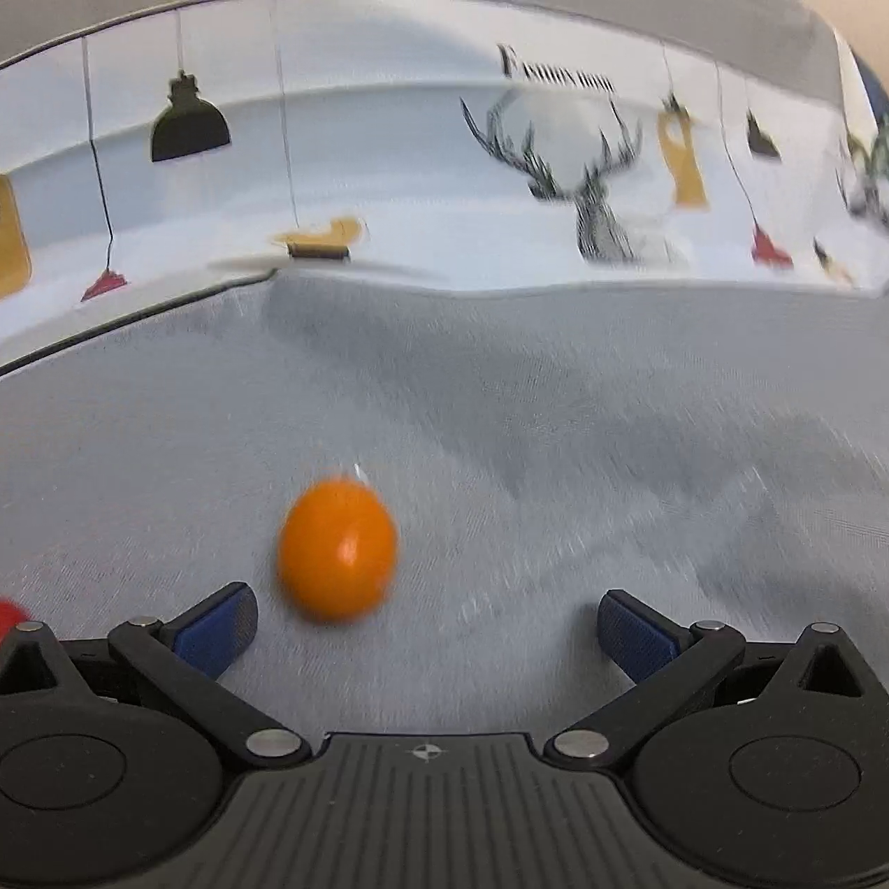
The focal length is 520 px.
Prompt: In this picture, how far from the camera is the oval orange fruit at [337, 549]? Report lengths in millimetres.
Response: Maybe 131 mm.

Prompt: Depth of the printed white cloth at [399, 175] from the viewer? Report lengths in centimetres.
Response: I'd say 33.7 cm.

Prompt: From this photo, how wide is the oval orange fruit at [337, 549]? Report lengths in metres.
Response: Probably around 0.032 m.

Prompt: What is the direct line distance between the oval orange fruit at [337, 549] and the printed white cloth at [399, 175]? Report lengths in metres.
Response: approx 0.311 m

